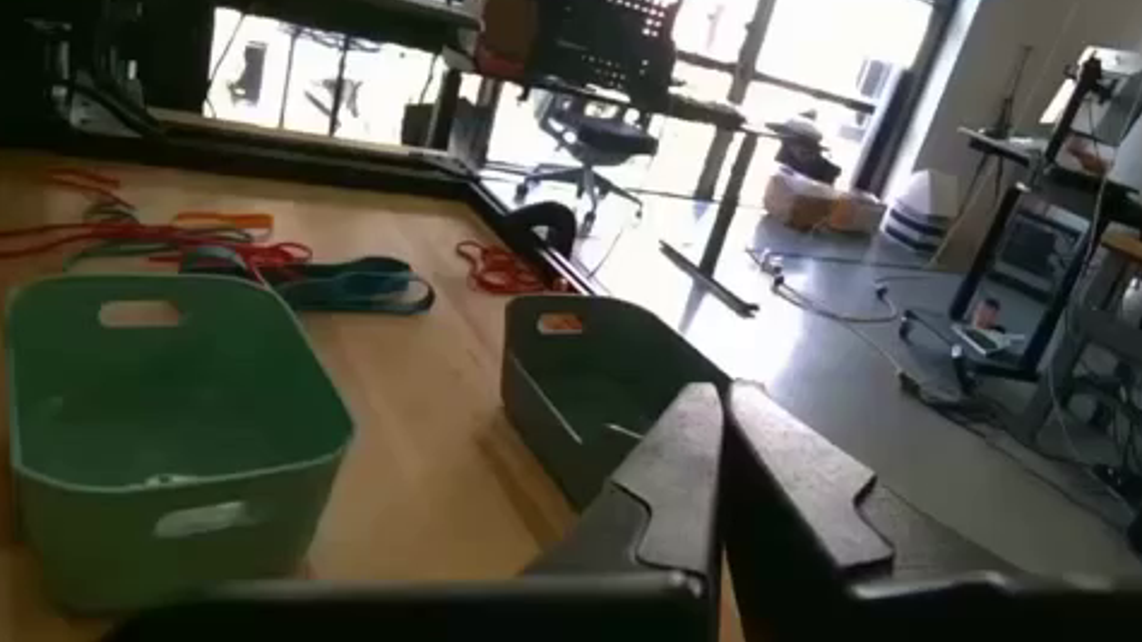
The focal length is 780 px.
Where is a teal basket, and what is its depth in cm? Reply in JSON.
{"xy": [176, 409], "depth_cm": 36.1}
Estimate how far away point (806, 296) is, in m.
3.83
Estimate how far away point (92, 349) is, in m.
0.35
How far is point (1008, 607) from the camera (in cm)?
3.7
